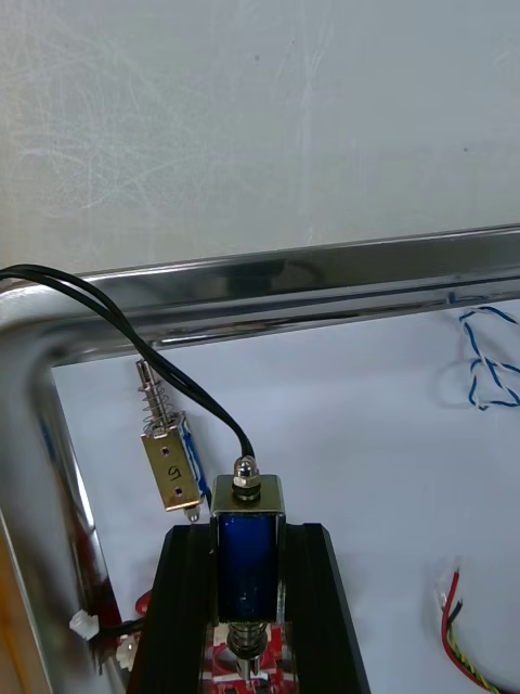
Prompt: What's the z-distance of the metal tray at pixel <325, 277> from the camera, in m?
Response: About 0.116 m.

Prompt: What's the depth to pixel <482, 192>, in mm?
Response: The camera is 141 mm from pixel <482, 192>.

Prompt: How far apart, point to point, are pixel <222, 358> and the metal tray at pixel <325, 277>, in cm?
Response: Roughly 5.2 cm in a straight line.

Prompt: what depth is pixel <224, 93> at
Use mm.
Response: It's 134 mm away.

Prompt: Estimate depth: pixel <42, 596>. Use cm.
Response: 15.0 cm from the camera.

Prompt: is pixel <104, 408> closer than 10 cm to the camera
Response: nope

